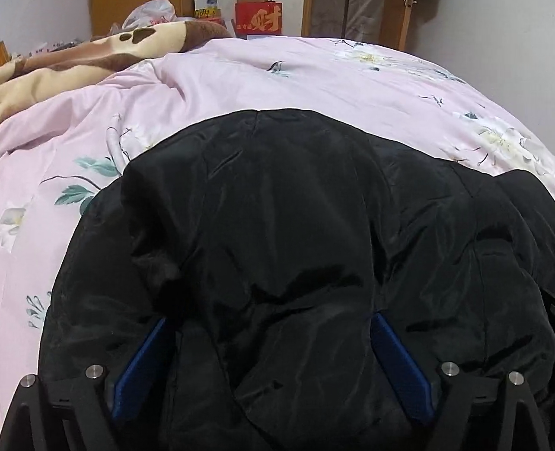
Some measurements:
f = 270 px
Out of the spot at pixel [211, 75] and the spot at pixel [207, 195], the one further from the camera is the spot at pixel [211, 75].
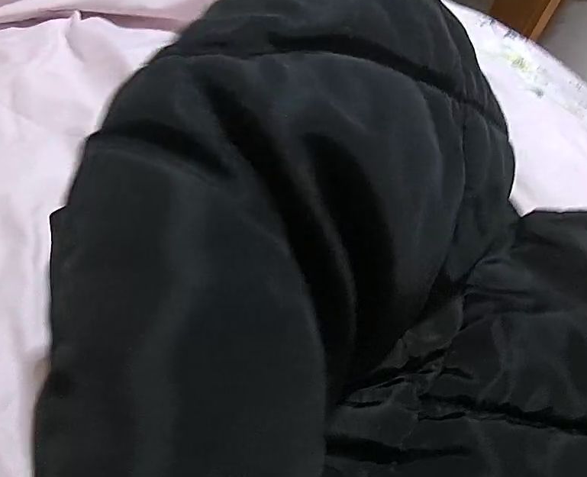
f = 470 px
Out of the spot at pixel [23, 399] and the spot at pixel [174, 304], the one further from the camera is the spot at pixel [23, 399].
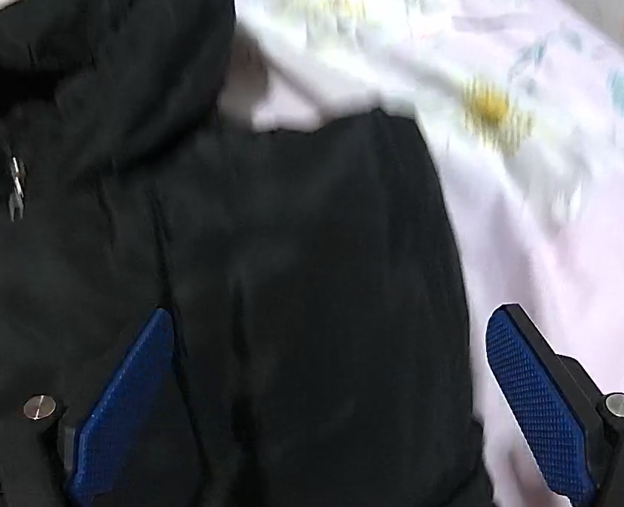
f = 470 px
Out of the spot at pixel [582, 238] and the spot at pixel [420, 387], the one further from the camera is the spot at pixel [582, 238].
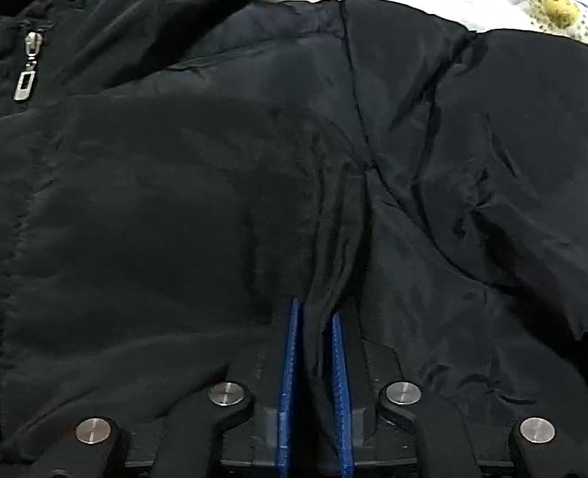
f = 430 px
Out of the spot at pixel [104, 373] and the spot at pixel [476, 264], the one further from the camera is the spot at pixel [476, 264].
